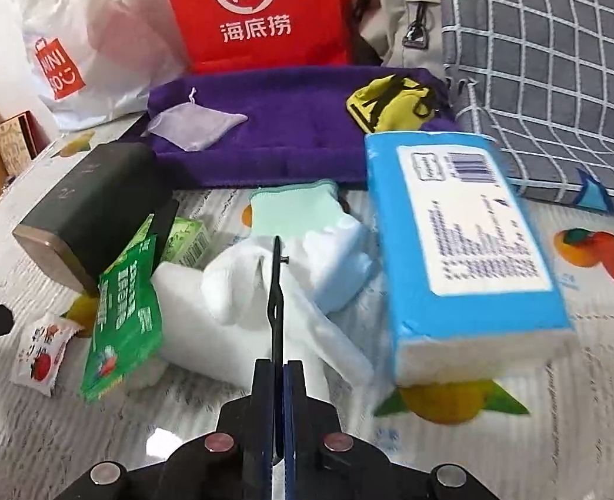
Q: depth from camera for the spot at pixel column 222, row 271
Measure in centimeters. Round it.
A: 19 cm
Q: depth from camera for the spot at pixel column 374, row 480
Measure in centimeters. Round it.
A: 6 cm
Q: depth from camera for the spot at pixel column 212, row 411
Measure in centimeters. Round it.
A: 18 cm
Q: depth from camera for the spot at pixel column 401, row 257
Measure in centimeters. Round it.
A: 17 cm
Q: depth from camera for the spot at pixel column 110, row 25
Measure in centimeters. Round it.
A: 37 cm
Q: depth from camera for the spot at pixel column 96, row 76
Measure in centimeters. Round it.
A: 40 cm
